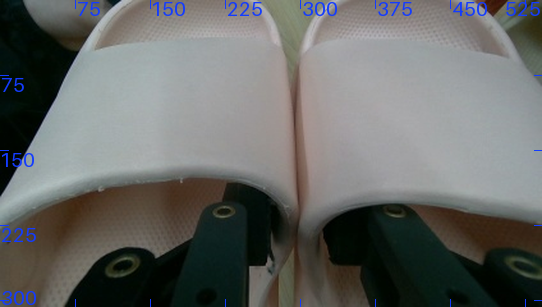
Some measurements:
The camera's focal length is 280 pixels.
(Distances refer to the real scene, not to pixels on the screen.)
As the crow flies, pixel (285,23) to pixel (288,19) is 0.3 inches.
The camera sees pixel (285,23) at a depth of 14.7 inches.
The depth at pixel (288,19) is 14.8 inches.
